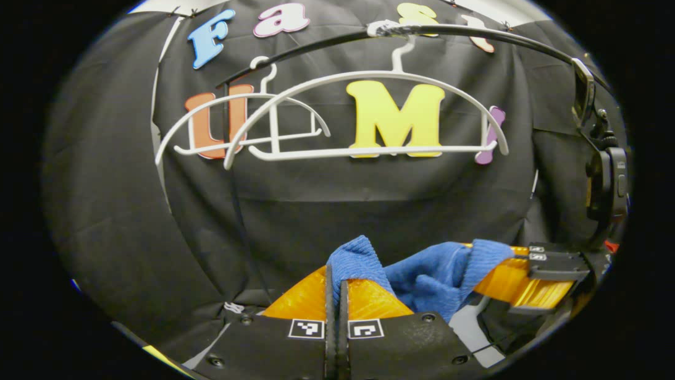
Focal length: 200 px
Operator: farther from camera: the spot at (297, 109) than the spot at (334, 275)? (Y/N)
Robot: Y
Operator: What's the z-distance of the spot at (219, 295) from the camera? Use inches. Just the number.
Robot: 30.0
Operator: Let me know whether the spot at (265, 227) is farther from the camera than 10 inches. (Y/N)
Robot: Y
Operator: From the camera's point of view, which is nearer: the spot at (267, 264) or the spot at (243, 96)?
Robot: spot at (243, 96)
